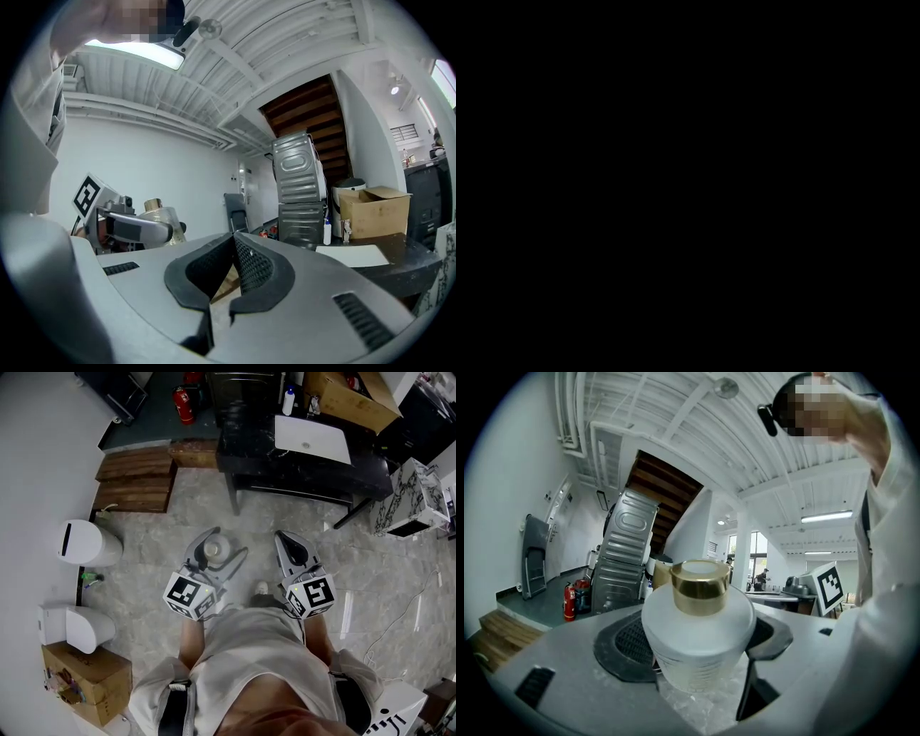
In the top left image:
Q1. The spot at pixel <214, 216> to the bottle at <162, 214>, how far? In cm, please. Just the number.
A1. 212.2

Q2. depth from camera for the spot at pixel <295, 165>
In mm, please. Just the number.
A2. 1097

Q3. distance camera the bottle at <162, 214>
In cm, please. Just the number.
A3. 13.5

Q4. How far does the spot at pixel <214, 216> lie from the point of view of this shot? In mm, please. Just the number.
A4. 2125

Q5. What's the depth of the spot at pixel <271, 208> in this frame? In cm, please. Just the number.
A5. 376.3

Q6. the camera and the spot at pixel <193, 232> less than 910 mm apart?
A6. nope

